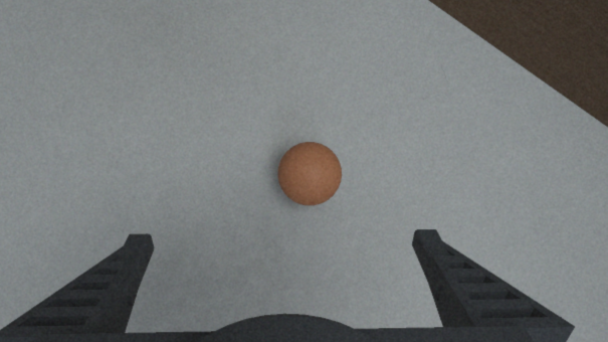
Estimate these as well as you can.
How far apart sideways are the gripper tips and the ball, and in what direction? [inches] -> 0.6 in to the right.
How far apart are the fingertips and the surface at (147, 164)? [inches] -> 5.1 in.
Where is the surface at (550, 141) left-right relative to the gripper fingers, and how far? [inches] -> 8.6 in to the right.
How far away along the pointing direction is the ball from the gripper fingertips? [inches] -> 3.0 in.
The surface at (412, 288) relative to the end effector axis, up/down, as seen from the wrist camera? [inches] -> 4.3 in down.
